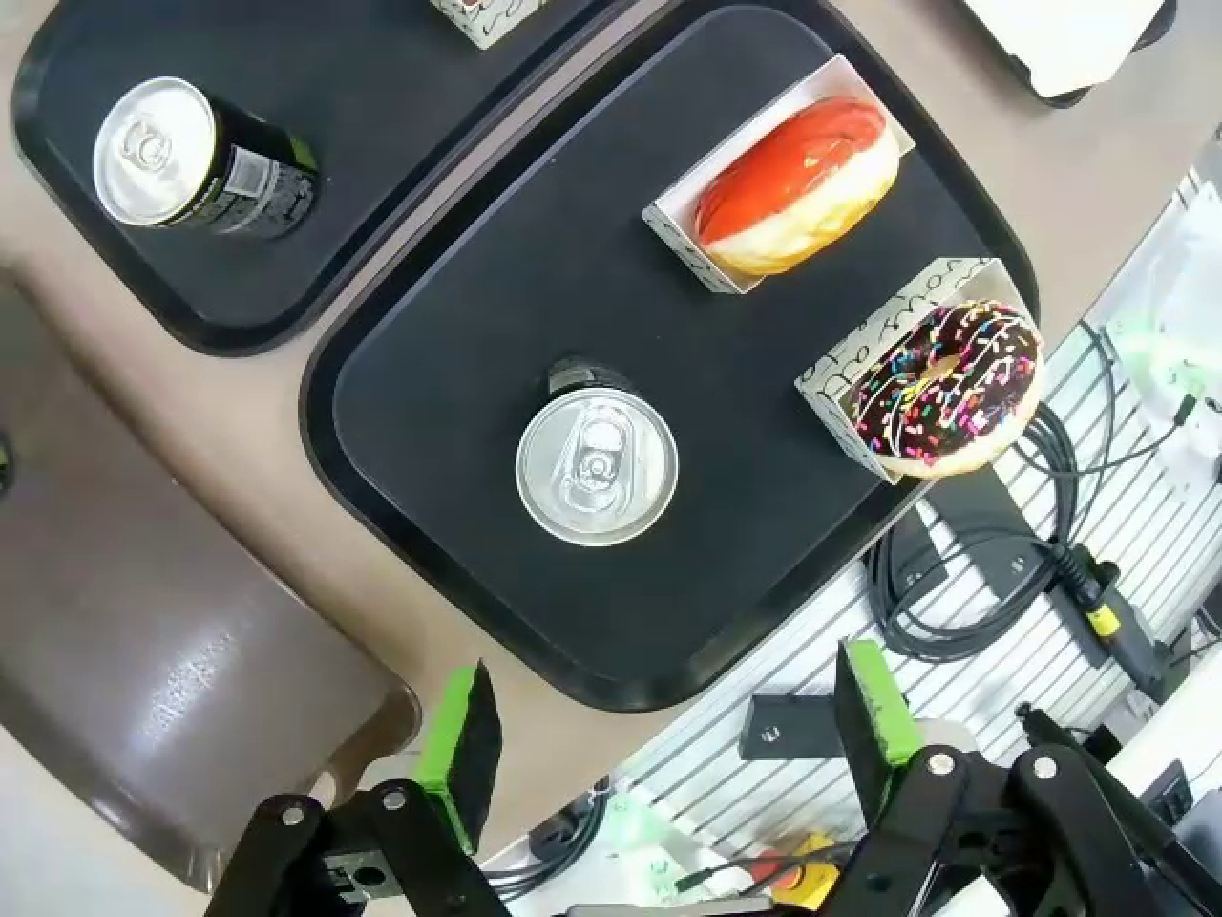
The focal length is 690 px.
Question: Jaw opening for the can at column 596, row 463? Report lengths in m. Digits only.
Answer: 0.051

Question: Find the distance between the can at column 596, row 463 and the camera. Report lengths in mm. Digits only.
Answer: 216

